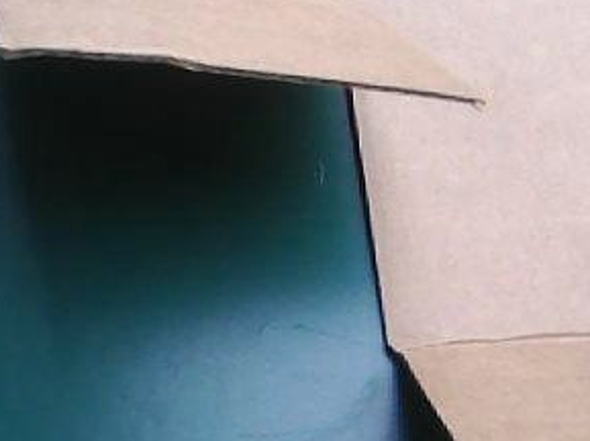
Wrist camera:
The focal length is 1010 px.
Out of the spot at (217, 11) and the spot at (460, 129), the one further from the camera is the spot at (460, 129).
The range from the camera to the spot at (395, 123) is 26 cm.
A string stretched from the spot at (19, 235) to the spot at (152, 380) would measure 5 cm.
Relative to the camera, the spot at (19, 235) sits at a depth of 24 cm.
